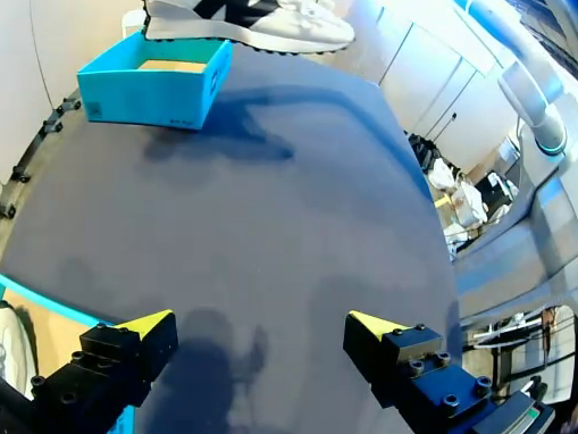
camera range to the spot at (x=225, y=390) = 9.7 in
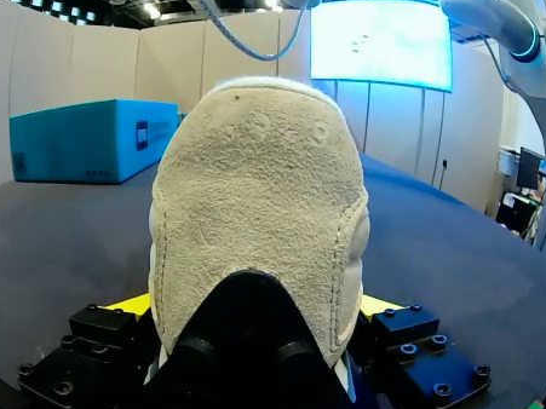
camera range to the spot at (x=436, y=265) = 8.1 in
